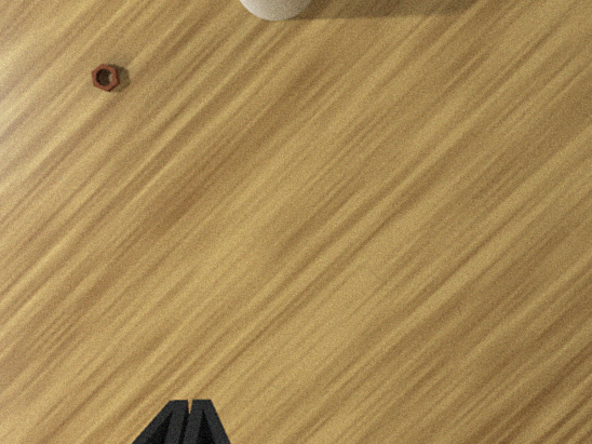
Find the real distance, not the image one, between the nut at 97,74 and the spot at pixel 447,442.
208 mm.
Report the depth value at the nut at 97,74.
310 mm.
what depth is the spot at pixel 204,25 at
309 mm.
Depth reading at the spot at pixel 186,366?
326 mm.
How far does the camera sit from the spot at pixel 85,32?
312 mm.
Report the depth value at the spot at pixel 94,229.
321 mm.
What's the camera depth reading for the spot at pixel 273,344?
323 mm.
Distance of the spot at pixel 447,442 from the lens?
324 mm.
